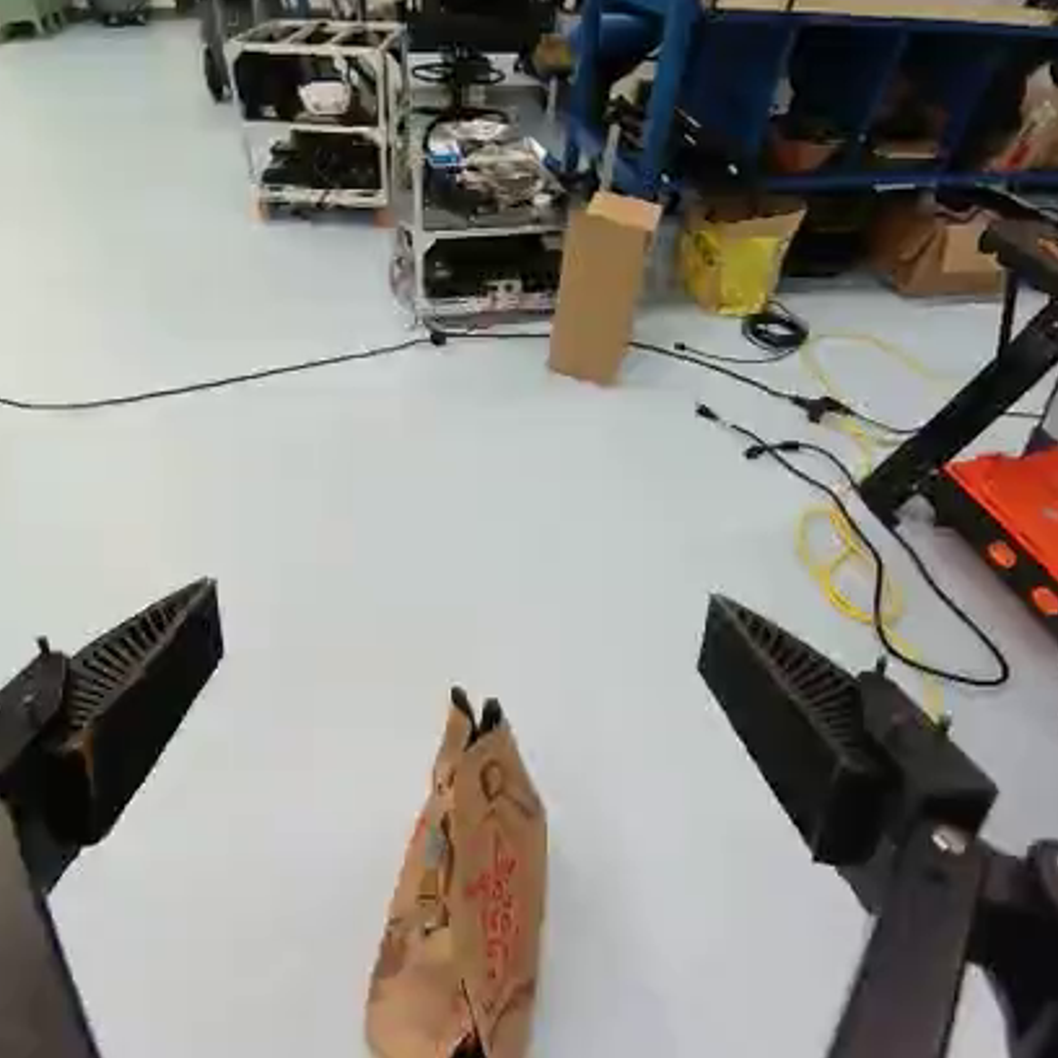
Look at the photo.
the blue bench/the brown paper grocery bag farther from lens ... the blue bench
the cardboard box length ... 0.47 m
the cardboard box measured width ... 0.20 m
